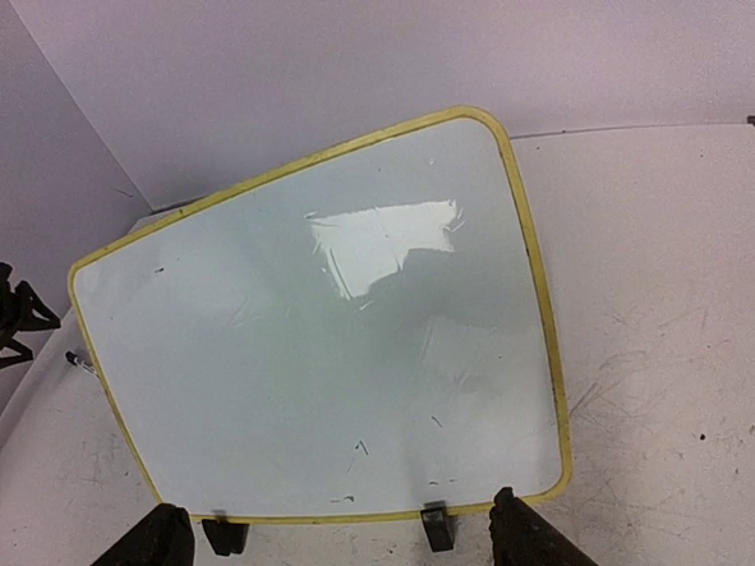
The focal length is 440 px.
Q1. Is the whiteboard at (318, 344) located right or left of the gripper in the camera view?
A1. left

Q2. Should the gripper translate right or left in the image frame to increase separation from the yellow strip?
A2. left

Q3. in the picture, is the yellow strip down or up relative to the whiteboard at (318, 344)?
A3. up

